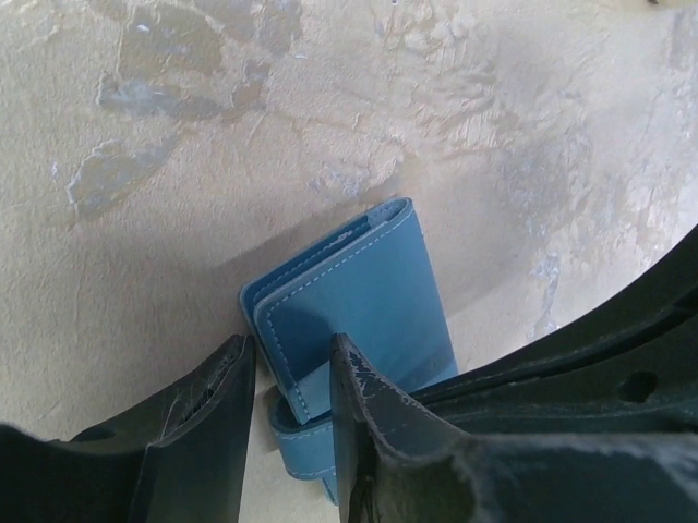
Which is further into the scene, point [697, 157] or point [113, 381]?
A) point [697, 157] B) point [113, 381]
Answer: A
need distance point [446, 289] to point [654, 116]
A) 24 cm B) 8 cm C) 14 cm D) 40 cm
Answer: A
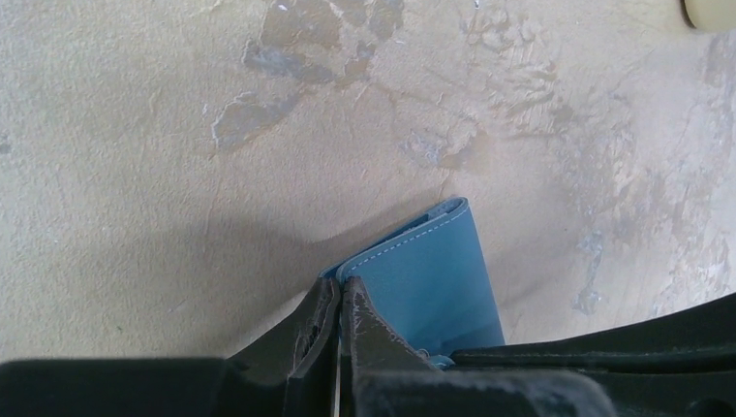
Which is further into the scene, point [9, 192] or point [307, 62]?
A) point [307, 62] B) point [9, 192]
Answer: A
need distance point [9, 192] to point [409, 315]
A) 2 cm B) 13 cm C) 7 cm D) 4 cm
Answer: B
